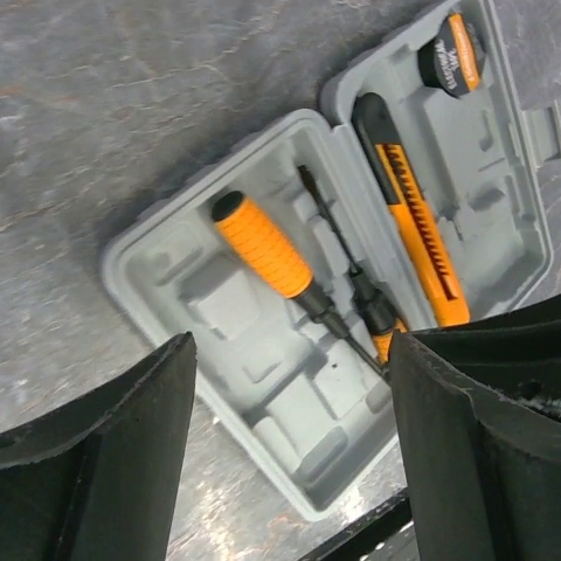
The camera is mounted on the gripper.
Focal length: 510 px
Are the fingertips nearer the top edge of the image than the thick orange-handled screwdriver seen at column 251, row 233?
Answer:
No.
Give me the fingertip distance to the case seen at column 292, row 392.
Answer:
Approximately 13.1 cm.
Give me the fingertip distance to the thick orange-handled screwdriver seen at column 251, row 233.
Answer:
Approximately 8.4 cm.
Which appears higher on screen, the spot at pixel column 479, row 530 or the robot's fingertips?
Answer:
The robot's fingertips.
